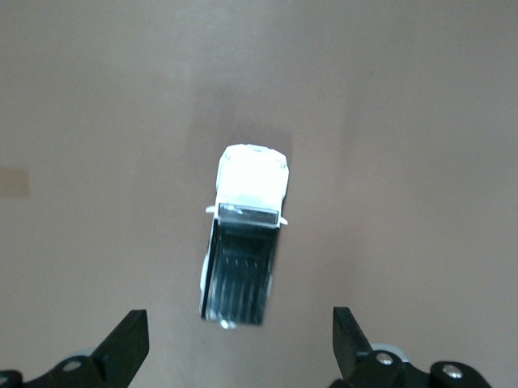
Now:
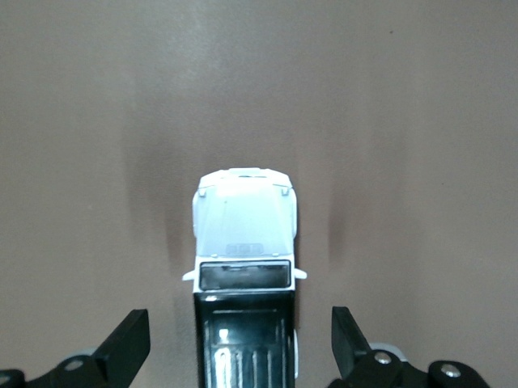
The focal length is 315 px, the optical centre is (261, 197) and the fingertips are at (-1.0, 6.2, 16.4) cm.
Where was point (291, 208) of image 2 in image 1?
[285, 179]
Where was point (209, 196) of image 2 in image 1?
[233, 158]
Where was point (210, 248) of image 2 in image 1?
[227, 194]
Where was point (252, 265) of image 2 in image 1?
[254, 210]
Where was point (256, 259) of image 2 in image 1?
[257, 206]
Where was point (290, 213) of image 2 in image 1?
[283, 182]
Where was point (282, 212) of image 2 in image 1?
[278, 179]
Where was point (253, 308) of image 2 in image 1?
[251, 233]
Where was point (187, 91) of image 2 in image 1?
[225, 86]
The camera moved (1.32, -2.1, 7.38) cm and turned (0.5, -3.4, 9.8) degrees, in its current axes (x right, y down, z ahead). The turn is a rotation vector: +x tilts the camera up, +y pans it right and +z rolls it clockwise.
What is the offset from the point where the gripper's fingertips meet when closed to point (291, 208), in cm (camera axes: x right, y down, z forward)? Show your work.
Match in image 1: (285, 179)
Lens distortion: small
With the camera's turn undone = (285, 179) rotated by (-0.5, 3.4, -9.8) degrees = (301, 176)
Disparity in y = 176 - 208 = -32 px
Pixels from centre = 176 - 197 = -21 px
Depth = (focal length × move down - pixels from centre × move ahead) / disparity = (315 × (-2.1) - (-21) × 7.38) / (-32) = (-661.5 - (-154.98)) / (-32) = -506.52 / (-32) = 15.8 cm
Right of the camera = (x - centre x) × depth / focal length = (291 - 261) × 15.8 / 315 = 1.5 cm
Down from the camera = (y - centre y) × depth / focal length = (208 - 197) × 15.8 / 315 = 0.6 cm
Offset = (right, down, depth) - fingertips = (1.5, 0.6, 15.8) - (-1.0, 6.2, 16.4) = (2.5, -5.6, -0.6) cm
If I closed now, would that point be between the fingertips? no
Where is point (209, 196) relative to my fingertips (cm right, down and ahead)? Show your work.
Match in image 1: (233, 158)
Lens distortion: small
With the camera's turn undone = (233, 158) rotated by (-0.5, 3.4, -9.8) degrees = (246, 165)
Disparity in x = 246 - 209 = 37 px
Pixels from centre = 246 - 261 = -15 px
Depth = (focal length × move right - pixels from centre × move ahead) / disparity = (315 × 1.32 - (-15) × 7.38) / 37 = (415.8 - (-110.7)) / 37 = 526.5 / 37 = 14.2 cm
Right of the camera = (x - centre x) × depth / focal length = (209 - 261) × 14.2 / 315 = -2.3 cm
Down from the camera = (y - centre y) × depth / focal length = (196 - 197) × 14.2 / 315 = 0.0 cm
Offset = (right, down, depth) - fingertips = (-2.3, 0.0, 14.2) - (-1.0, 6.2, 16.4) = (-1.3, -6.2, -2.2) cm
If I closed now, would that point be between the fingertips? no
